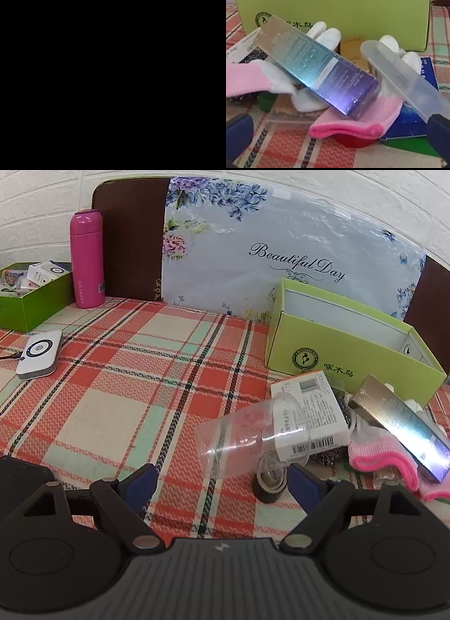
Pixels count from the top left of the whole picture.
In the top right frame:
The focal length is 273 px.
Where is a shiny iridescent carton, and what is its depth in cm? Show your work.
Pixel: (317, 71)
Opposite edges: (303, 85), (326, 47)
Size in pixels = √((326 − 303)² + (85 − 47)²) = 44 px
True size ≈ 3.9 cm
Distance = focal length × true size ÷ size in pixels = 273 × 3.9 ÷ 44 = 24.2 cm
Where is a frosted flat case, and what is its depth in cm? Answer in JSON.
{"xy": [407, 81], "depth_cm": 22.9}
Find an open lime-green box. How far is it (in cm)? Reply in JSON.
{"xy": [335, 6], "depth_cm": 34.3}
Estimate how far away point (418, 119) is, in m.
0.206
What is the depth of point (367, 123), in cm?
19.7
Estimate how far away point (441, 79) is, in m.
0.309
